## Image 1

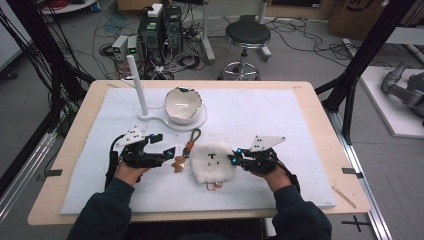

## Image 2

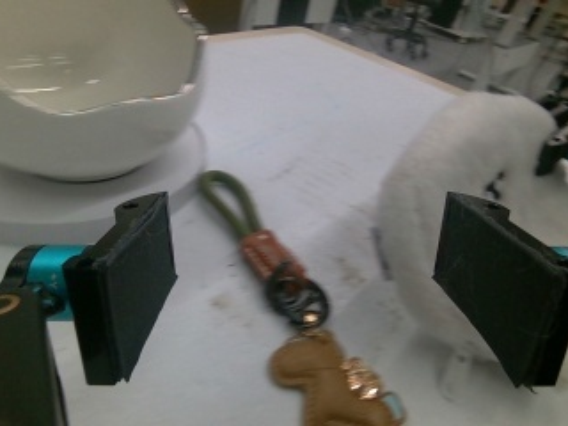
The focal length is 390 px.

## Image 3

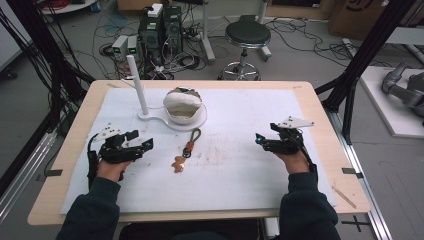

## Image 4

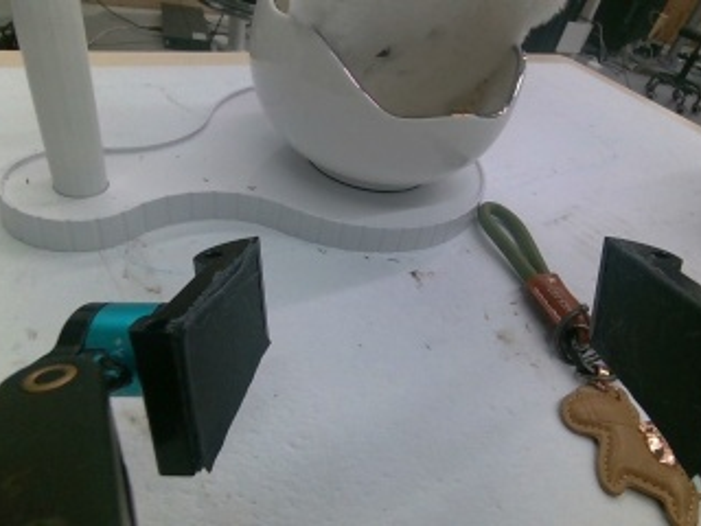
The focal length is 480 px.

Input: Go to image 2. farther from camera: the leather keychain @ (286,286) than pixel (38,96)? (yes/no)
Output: no
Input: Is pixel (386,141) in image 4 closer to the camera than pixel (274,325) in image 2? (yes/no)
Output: no
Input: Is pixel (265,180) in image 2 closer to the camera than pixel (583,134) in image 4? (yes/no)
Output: yes
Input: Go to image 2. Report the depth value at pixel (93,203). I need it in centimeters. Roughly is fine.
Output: 20
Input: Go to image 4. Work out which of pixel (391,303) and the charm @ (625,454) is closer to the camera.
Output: charm @ (625,454)
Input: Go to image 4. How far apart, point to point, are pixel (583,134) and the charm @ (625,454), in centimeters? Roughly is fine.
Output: 34
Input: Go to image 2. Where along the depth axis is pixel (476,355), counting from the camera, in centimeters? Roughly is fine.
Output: 18
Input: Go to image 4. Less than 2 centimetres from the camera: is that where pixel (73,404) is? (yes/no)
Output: no
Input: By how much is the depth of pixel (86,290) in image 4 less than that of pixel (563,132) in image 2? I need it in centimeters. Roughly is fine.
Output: 4
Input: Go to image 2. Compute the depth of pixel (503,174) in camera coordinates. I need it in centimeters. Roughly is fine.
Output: 20
